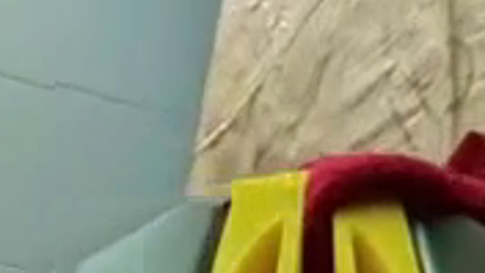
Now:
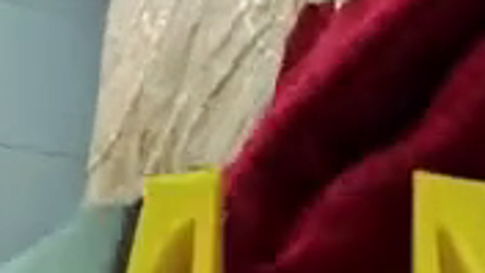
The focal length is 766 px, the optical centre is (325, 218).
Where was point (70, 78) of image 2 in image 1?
[183, 32]
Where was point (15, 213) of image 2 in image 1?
[119, 170]
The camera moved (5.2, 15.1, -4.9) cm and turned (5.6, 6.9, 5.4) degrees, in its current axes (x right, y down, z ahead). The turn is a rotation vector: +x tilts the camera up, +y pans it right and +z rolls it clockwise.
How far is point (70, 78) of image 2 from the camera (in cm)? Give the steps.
In image 1: (183, 32)
Lens distortion: too large to triangulate
Depth by eye: about 238.0 cm
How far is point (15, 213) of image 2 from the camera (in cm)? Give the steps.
In image 1: (119, 170)
Lens distortion: too large to triangulate
Depth by eye: about 212.7 cm
